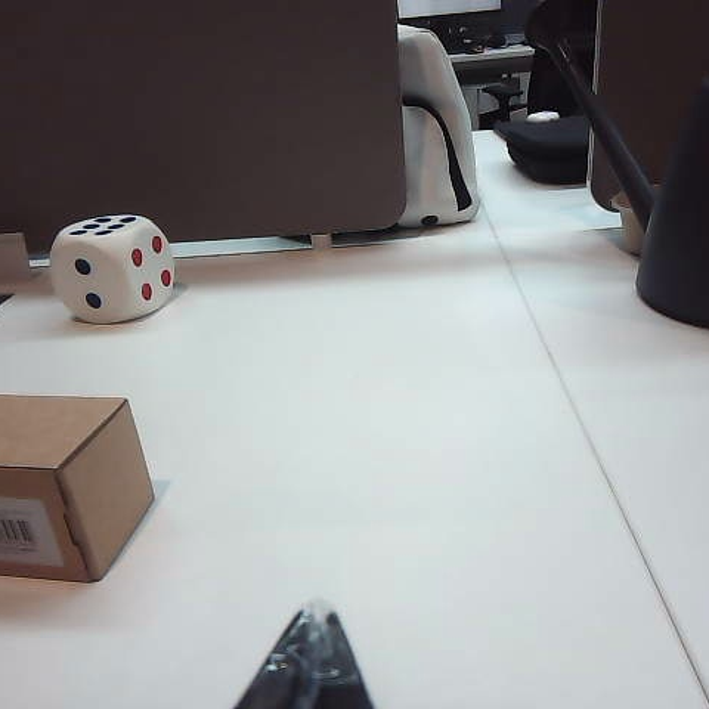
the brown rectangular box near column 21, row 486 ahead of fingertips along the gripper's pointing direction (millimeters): 166
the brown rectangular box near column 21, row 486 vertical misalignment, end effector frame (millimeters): down by 132
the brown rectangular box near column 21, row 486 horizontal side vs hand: left
